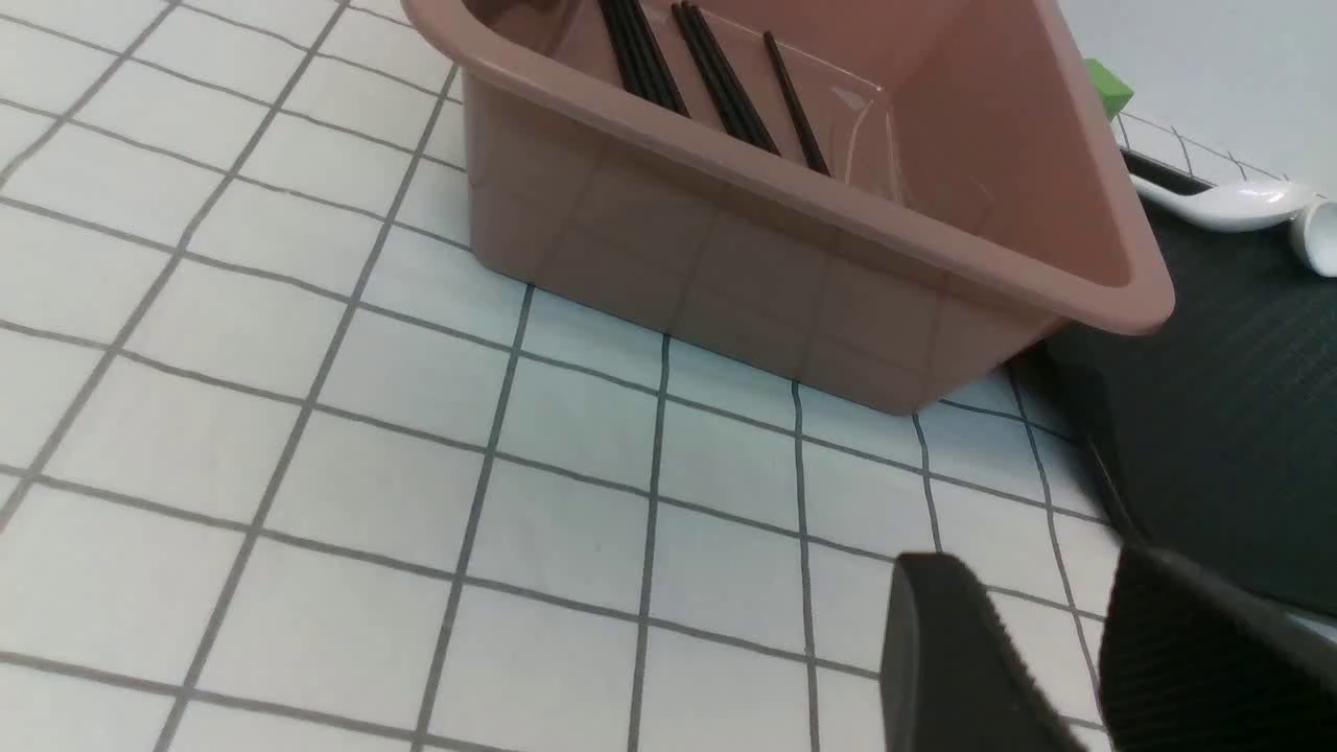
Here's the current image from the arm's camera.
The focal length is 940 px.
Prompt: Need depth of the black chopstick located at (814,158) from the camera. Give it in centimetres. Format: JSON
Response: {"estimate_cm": 42.3}

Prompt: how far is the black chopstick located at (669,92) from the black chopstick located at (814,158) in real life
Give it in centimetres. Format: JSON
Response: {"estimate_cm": 7.1}

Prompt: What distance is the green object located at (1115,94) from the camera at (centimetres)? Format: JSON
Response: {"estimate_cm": 52.9}

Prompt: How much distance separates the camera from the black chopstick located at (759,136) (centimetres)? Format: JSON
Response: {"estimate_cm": 41.4}

